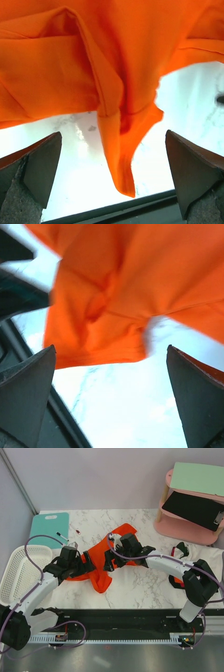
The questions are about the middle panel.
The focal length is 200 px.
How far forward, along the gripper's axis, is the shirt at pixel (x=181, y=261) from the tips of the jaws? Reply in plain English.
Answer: Only counting the approach direction, the shirt at pixel (x=181, y=261) is forward of the fingertip plane by 0.085 metres.
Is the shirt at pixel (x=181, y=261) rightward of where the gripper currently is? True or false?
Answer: True.
